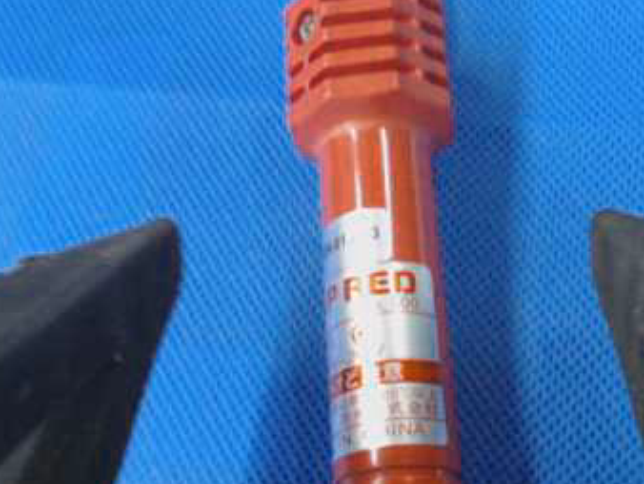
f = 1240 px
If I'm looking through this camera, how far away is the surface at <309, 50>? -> 17.5cm.
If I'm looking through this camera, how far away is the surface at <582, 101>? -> 19.3cm.
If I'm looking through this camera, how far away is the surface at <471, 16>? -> 20.2cm.
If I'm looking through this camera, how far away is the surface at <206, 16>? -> 21.0cm.
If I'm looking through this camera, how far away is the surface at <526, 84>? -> 19.5cm.
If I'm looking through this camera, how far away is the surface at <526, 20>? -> 20.0cm.
